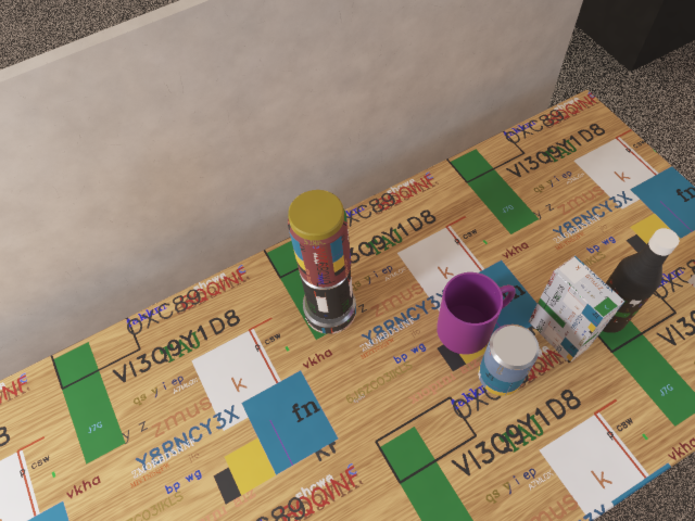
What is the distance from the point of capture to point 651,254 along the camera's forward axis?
775mm

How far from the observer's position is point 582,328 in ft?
2.73

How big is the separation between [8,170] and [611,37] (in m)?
2.22

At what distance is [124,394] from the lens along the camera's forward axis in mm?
935

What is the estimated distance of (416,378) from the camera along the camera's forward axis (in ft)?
3.03

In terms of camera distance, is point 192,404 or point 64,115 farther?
point 192,404

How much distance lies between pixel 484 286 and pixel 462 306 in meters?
0.09

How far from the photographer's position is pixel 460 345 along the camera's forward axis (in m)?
0.91

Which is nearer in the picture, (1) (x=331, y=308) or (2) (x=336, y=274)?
(2) (x=336, y=274)

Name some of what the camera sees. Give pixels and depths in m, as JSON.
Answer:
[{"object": "jar", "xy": [319, 238], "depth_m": 0.734}, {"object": "box", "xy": [573, 308], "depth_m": 0.824}, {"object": "can", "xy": [507, 359], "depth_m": 0.803}, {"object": "bottle", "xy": [640, 277], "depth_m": 0.809}]

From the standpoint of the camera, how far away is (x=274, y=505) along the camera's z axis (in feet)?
2.76

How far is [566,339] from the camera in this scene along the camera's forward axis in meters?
0.89

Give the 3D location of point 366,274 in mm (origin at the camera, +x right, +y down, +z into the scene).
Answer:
(32, 23, 1019)

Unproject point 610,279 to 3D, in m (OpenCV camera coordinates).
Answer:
(0.379, 0.027, 0.865)

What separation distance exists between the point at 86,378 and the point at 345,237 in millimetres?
499

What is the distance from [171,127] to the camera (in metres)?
0.86

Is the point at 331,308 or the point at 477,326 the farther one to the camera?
the point at 331,308

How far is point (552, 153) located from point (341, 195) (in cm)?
41.0
